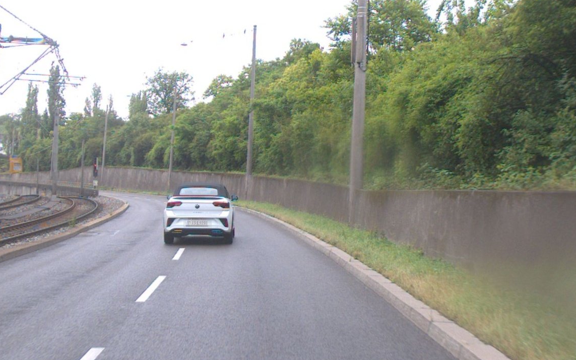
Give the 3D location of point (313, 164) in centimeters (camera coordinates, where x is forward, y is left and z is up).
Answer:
(4163, -128, 75)

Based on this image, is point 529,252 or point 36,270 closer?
point 529,252

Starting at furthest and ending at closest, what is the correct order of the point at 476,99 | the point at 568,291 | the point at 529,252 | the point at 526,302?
the point at 476,99
the point at 529,252
the point at 568,291
the point at 526,302

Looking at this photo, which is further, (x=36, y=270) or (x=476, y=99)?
(x=476, y=99)

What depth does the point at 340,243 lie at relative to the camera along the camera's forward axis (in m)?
18.6

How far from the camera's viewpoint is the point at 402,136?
69.0 feet

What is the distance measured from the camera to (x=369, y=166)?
26457 mm

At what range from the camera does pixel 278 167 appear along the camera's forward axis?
52.6 m

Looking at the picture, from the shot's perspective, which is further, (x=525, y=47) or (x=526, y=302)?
(x=525, y=47)

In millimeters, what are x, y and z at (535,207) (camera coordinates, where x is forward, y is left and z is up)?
(10194, -3073, -331)

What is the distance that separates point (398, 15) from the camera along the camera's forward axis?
126 feet

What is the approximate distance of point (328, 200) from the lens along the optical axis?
96.5 feet

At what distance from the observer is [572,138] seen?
13557 mm

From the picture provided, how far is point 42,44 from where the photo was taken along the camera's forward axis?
30323 millimetres

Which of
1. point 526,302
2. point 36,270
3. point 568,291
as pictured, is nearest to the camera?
point 526,302

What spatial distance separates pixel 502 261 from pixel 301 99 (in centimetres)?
3598

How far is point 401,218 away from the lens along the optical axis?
710 inches

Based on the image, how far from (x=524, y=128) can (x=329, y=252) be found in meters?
5.24

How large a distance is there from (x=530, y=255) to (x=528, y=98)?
588cm

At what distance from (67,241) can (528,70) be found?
1213cm

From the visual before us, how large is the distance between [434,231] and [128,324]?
7761 millimetres

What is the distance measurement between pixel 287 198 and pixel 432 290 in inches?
1221

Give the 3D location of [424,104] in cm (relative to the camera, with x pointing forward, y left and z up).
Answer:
(1769, -295, 154)
